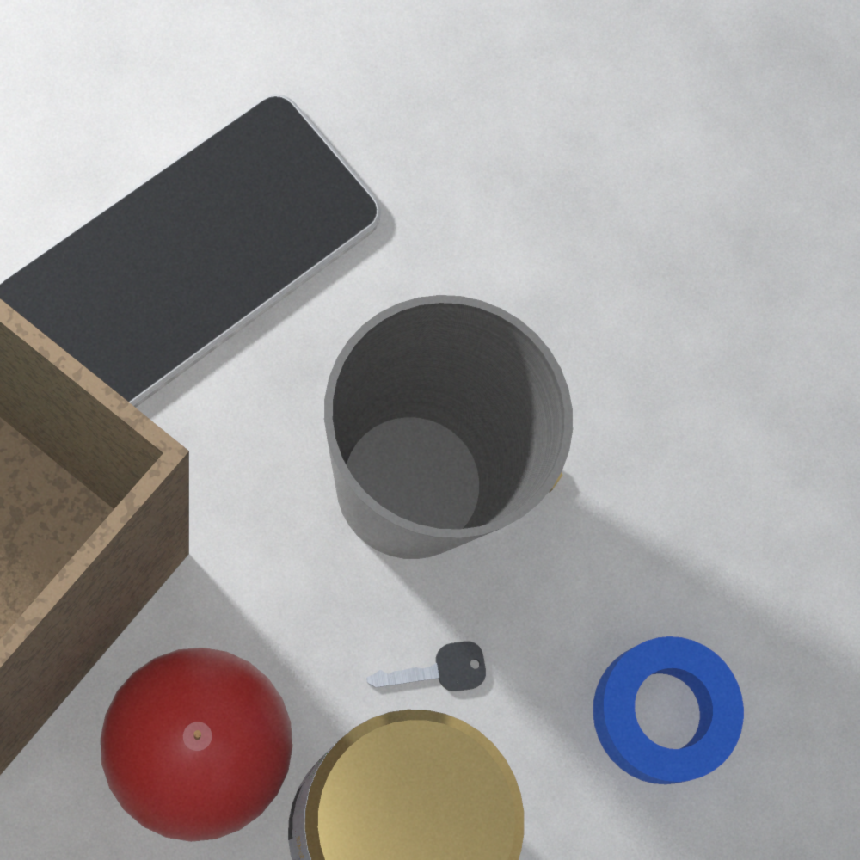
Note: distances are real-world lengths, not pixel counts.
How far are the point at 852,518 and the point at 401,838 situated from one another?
271 millimetres

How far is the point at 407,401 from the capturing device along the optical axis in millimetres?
702

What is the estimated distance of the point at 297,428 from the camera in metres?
0.715

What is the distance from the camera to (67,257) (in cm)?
71.2

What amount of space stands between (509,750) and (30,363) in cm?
25.8

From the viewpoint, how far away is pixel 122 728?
0.621 m

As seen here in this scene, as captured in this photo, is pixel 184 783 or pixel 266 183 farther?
pixel 266 183

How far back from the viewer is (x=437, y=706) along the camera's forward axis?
2.275 ft

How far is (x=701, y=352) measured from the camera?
29.45 inches

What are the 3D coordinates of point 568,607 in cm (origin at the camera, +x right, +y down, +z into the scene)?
(5.7, 7.3, 71.1)

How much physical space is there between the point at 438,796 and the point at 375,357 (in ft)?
0.542

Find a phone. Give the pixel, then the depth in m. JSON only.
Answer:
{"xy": [196, 249], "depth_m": 0.721}

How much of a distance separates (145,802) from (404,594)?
0.142m

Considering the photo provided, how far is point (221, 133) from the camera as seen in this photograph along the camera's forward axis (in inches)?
28.95

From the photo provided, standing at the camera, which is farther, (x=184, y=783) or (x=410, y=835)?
(x=184, y=783)

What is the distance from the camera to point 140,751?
615mm

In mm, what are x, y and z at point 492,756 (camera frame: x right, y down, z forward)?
(21, 110, 582)

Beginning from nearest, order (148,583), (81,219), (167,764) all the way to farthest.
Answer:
1. (167,764)
2. (148,583)
3. (81,219)
